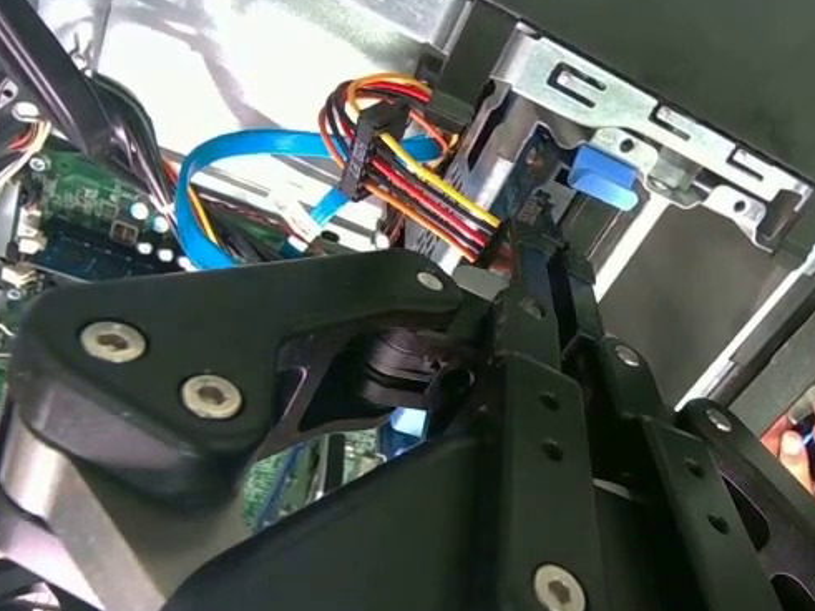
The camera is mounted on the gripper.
width (the blue bracket near (606, 176)) ... 1.1cm
length (the blue bracket near (606, 176)) ... 1.8cm
